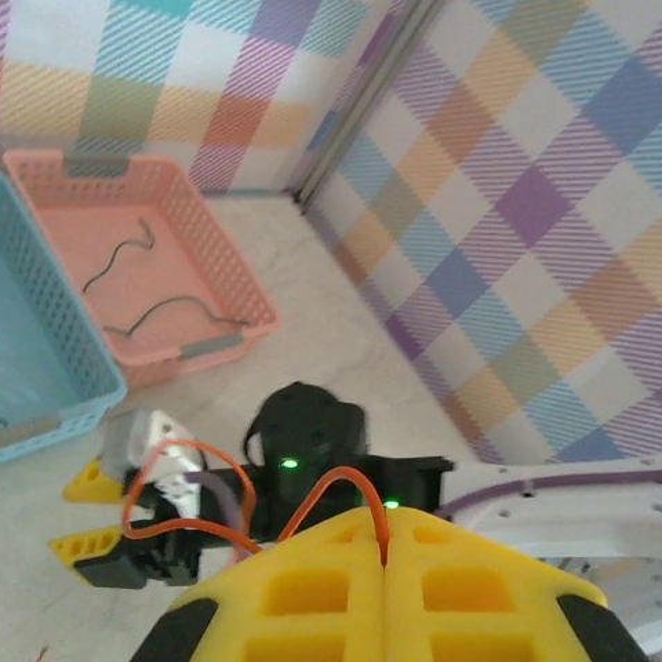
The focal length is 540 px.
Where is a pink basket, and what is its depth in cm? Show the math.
Position in the image: (181, 306)
Edge pixels: (93, 156), (212, 365)
Span in pixels = sqrt((212 - 93)^2 + (365 - 156)^2) = 241 px
True span ≈ 29.4 cm
Depth = focal length * true span / span in pixels = 540 * 29.4 / 241 = 65.9 cm
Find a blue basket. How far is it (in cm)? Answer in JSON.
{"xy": [51, 379], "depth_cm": 54.0}
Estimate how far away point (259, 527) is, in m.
0.378
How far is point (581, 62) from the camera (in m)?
0.703
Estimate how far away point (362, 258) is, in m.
0.999
